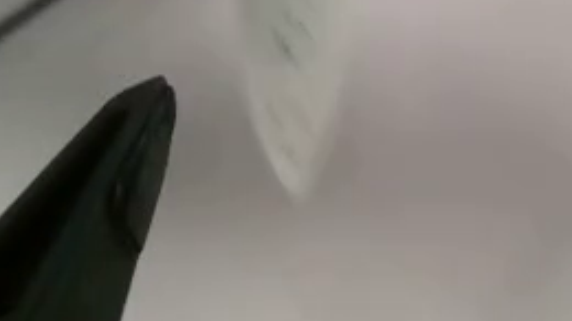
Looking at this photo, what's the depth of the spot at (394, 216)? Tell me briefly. 13.1 inches from the camera.
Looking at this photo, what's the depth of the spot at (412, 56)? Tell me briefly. 14.0 inches from the camera.
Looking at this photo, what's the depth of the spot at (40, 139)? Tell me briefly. 15.1 inches from the camera.
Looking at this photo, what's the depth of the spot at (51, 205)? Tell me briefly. 3.8 inches from the camera.
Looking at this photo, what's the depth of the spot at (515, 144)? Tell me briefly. 13.0 inches from the camera.
